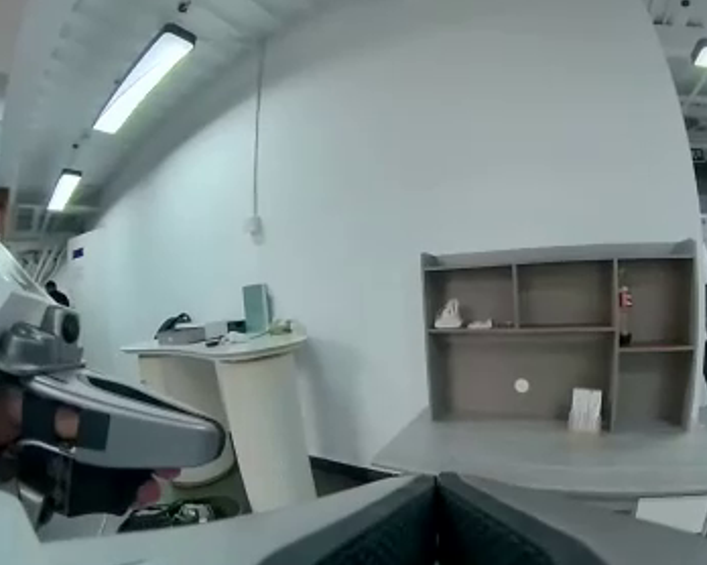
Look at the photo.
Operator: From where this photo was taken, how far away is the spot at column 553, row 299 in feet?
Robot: 3.0
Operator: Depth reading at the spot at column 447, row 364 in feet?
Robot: 3.7
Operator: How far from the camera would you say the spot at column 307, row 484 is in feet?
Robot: 3.8
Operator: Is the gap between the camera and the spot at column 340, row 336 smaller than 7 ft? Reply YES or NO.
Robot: YES
